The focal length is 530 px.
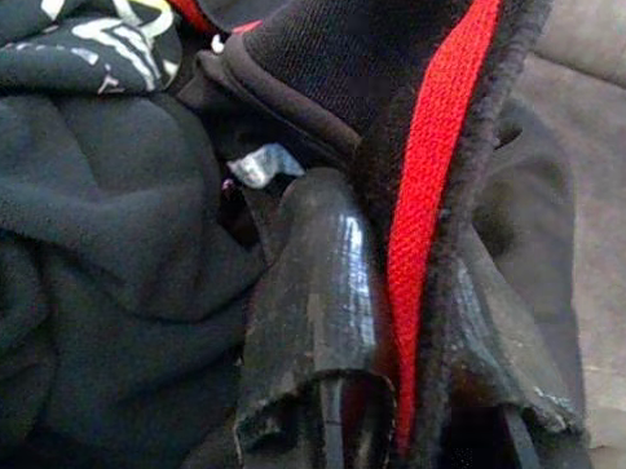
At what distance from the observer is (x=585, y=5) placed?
753mm

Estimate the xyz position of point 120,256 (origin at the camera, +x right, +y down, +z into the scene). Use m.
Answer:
(-0.038, 0.004, 0.101)

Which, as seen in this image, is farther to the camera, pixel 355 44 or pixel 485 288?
pixel 355 44

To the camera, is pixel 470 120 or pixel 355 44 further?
pixel 355 44

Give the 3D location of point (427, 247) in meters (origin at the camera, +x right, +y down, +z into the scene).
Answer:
(0.013, 0.002, 0.063)

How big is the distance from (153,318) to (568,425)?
3.29 inches

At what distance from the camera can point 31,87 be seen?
0.345ft

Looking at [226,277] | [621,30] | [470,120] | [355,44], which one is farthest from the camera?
[621,30]

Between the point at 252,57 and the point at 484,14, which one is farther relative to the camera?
the point at 252,57

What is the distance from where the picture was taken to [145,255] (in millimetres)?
105

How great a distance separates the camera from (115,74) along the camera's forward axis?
0.120 m

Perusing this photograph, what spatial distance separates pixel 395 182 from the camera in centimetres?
6.8

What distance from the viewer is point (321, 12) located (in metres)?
0.099

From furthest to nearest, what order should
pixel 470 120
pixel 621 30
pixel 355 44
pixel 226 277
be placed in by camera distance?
pixel 621 30
pixel 226 277
pixel 355 44
pixel 470 120

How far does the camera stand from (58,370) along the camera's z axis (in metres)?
0.110

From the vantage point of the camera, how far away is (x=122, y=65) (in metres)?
0.123

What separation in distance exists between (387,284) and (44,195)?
6.9 centimetres

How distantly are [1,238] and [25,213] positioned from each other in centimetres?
1.1

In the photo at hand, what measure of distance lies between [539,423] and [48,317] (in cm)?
9.3

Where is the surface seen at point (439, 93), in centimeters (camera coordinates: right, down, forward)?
(1.6, -1.8, 6.7)

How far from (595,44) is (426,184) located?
874 mm

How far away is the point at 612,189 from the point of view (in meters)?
0.651

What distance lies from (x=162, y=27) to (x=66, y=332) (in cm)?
9.5
